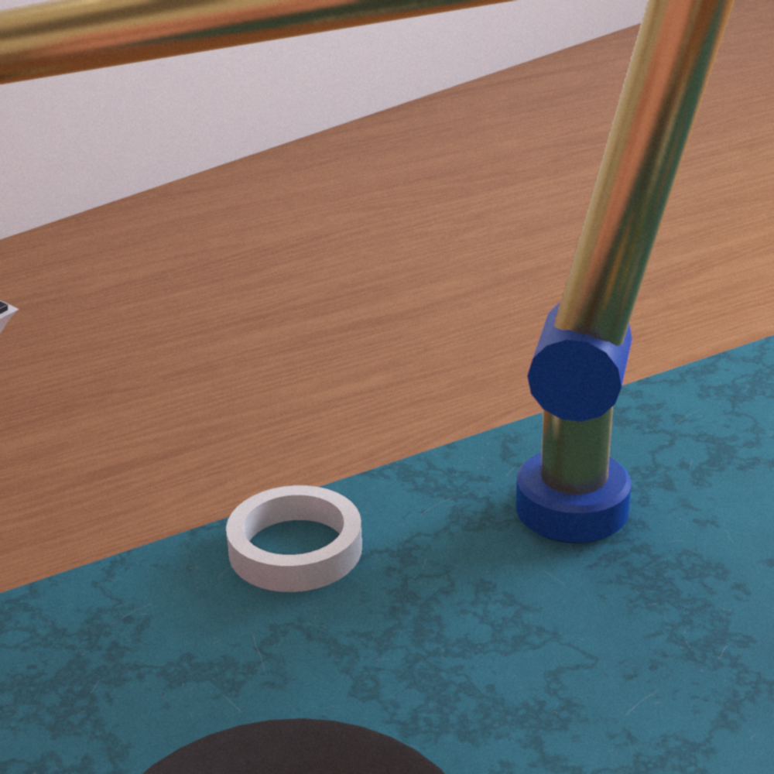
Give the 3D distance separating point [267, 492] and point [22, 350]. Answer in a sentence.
A straight line from point [267, 492] to point [22, 350] would be 1.656 m long.
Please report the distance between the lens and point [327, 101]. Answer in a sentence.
The distance between the lens and point [327, 101] is 3.578 m.
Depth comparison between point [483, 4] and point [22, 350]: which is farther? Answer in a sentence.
Between point [483, 4] and point [22, 350], the one lying at greater depth is point [22, 350].
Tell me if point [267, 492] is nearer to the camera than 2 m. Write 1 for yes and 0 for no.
1
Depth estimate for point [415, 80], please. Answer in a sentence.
The estimated depth of point [415, 80] from the camera is 3.782 m.
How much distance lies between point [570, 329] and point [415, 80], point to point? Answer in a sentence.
The distance separating point [570, 329] and point [415, 80] is roughly 2.950 m.
